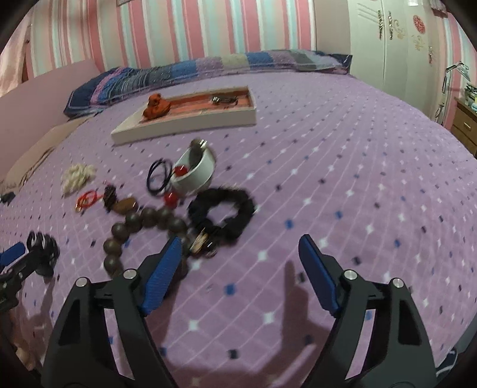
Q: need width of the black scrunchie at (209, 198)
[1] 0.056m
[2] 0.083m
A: 1
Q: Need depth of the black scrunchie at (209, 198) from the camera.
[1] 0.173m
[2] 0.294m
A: 1
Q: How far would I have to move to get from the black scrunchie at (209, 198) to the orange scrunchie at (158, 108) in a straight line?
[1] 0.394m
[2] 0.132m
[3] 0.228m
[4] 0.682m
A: 1
